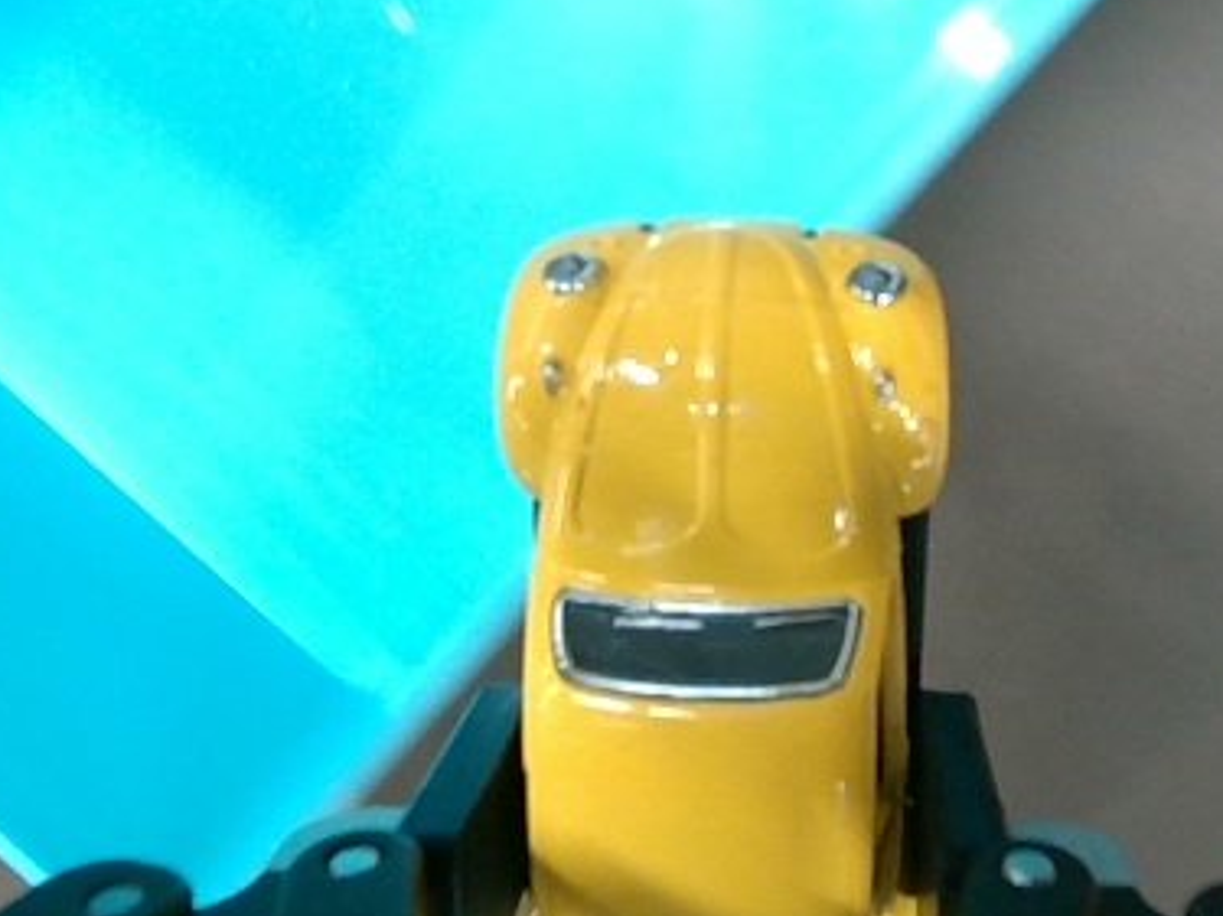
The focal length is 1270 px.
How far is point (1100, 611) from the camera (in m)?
0.325
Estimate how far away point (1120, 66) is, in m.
0.302
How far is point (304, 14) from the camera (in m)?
0.319
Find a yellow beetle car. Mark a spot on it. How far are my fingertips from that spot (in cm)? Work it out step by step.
Where the fingertips would meet: at (723, 804), depth ≈ 16.4 cm
Yellow beetle car: at (722, 386), depth ≈ 12.5 cm
Ahead = object depth − fingertip depth = 12.5 − 16.4 = -3.9 cm
Right of the fingertips ≈ 0.2 cm
Down from the fingertips ≈ -5.6 cm
Distance = √(ahead² + right² + down²) = √((-3.9)² + 0.2² + (-5.6)²) = 6.8 cm
